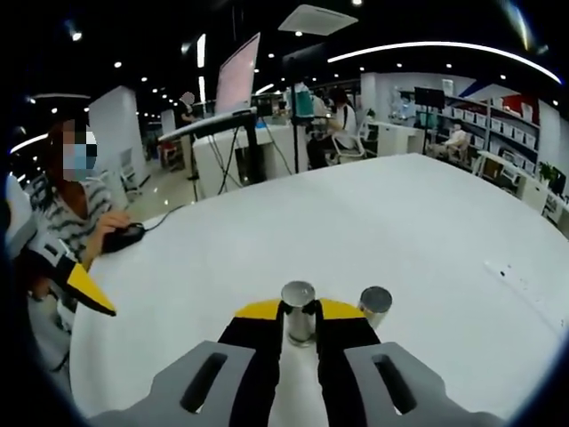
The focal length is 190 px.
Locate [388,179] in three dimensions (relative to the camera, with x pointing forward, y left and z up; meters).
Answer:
(0.421, -0.234, 0.094)

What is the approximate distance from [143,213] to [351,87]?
19.753 feet

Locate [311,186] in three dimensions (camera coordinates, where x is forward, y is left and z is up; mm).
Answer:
(396, -38, 66)

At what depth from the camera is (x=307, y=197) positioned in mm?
355

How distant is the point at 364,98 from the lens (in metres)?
4.62

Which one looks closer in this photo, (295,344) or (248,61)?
(295,344)

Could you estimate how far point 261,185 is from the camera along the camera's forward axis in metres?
0.42

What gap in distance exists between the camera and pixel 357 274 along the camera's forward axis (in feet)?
0.61

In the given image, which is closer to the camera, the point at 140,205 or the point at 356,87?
the point at 140,205

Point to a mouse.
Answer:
(124, 236)

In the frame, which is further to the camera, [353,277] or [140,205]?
[140,205]

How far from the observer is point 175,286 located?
0.586ft

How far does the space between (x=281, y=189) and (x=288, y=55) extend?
1.72 meters

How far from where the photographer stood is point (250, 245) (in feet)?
0.79

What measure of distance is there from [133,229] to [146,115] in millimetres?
5256

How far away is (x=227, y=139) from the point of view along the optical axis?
159.2 cm

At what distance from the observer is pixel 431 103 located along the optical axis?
222.8 centimetres

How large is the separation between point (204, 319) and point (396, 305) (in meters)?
0.18
